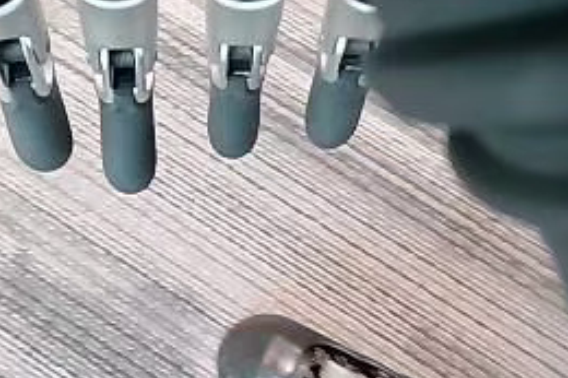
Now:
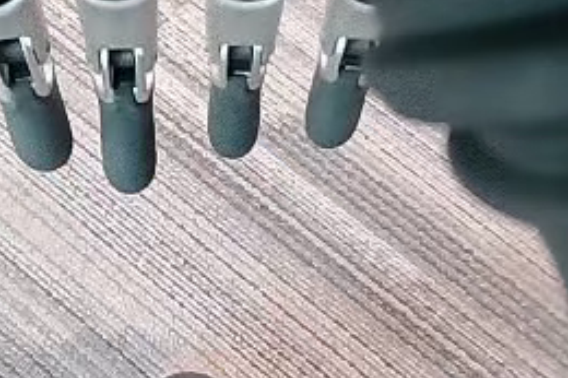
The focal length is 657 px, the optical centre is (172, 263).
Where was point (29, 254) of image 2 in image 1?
[82, 215]
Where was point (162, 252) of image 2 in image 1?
[215, 196]
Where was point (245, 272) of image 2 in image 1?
[302, 206]
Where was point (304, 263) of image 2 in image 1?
[361, 189]
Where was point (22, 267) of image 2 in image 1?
[78, 229]
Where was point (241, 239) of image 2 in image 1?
[293, 172]
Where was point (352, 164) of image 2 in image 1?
hidden
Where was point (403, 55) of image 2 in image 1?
on the gripper
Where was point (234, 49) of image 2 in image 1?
on the gripper
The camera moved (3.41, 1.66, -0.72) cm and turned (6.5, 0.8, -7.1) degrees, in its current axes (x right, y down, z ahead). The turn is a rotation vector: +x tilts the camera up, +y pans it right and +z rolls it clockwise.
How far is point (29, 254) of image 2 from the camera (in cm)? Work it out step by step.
Same point in image 1: (82, 215)
Lens distortion: small
With the camera's turn undone = (82, 215) rotated by (-6.5, -0.8, 7.1) degrees = (75, 278)
Disparity in x = 75 - 29 = 46 px
Pixels from centre = 75 - 172 = -97 px
Depth = (focal length × move right - pixels from centre × move ahead) / disparity = (657 × 3.41 - (-97) × (-0.72)) / 46 = (2240.37 - 69.84) / 46 = 2170.53 / 46 = 47.2 cm
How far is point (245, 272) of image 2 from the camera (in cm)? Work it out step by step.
Same point in image 1: (302, 206)
Lens distortion: small
With the camera's turn undone = (302, 206) rotated by (-6.5, -0.8, 7.1) degrees = (294, 296)
Disparity in x = 294 - 245 = 49 px
Pixels from centre = 294 - 172 = 122 px
Depth = (focal length × move right - pixels from centre × move ahead) / disparity = (657 × 3.41 - 122 × (-0.72)) / 49 = (2240.37 - (-87.84)) / 49 = 2328.21 / 49 = 47.5 cm
